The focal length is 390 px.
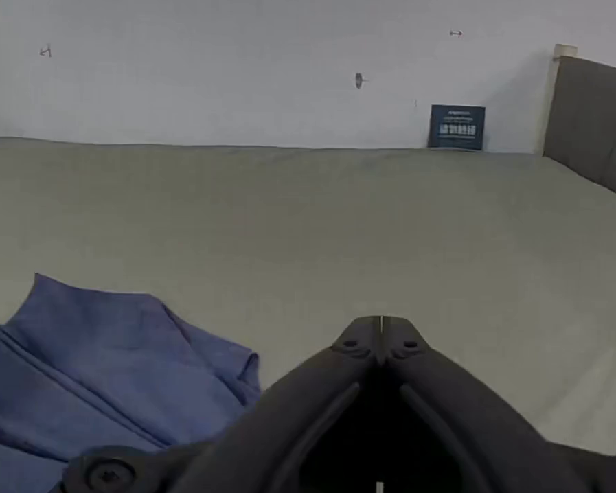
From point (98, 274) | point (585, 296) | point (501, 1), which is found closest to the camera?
point (585, 296)

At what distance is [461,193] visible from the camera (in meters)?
0.771

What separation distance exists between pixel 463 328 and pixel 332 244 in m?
0.254

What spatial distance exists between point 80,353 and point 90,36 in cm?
95.0

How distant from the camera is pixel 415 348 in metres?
0.094

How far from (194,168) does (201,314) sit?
1.634 ft

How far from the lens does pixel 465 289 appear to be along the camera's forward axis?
516 mm

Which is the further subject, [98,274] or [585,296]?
[98,274]

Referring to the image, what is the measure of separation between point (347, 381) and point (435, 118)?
1104 millimetres

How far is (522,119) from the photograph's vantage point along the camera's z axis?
1045 millimetres

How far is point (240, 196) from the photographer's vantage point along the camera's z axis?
0.770 metres

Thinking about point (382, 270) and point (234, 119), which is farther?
point (234, 119)

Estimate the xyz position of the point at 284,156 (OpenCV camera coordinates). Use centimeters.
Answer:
(-6.1, -22.3, 96.3)

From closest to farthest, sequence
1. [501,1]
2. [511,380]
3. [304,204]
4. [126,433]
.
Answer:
[126,433] < [511,380] < [304,204] < [501,1]

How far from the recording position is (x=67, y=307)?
47.0 cm

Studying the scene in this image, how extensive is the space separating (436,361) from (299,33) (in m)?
1.025

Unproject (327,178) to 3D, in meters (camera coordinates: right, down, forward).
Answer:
(0.041, -0.148, 0.850)

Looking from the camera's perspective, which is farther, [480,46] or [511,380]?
[480,46]

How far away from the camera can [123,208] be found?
72.1 centimetres

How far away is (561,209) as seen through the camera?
2.182 feet

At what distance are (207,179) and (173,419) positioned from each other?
58.5cm

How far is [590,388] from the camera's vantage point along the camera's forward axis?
34.9 cm

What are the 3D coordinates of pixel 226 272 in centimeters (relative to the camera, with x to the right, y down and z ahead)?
(-11.8, 4.0, 57.0)
